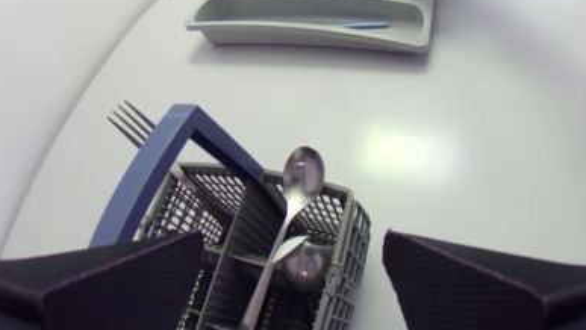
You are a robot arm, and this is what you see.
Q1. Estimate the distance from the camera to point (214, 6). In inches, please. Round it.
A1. ~20 inches

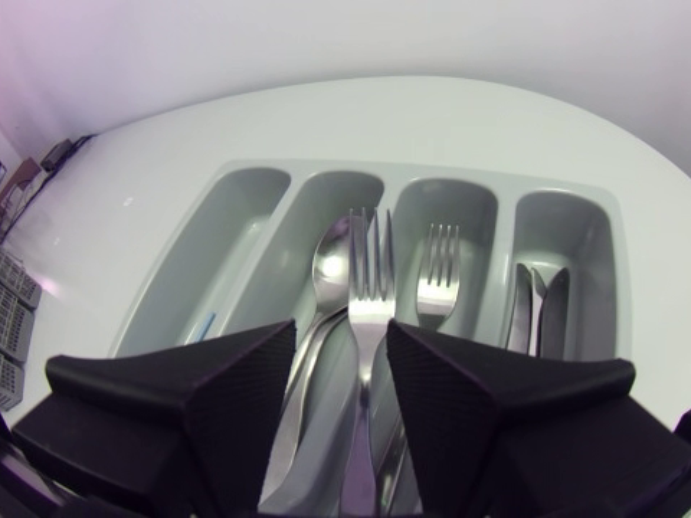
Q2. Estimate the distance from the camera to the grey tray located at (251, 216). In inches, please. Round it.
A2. ~11 inches

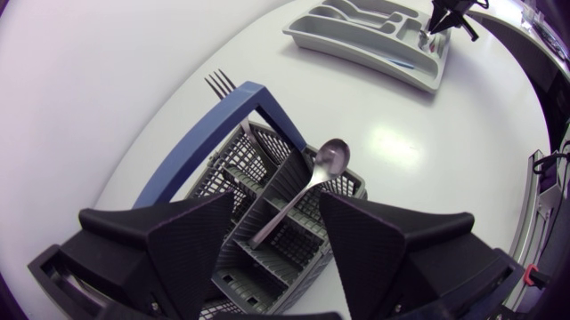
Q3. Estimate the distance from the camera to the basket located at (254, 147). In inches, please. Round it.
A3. ~9 inches

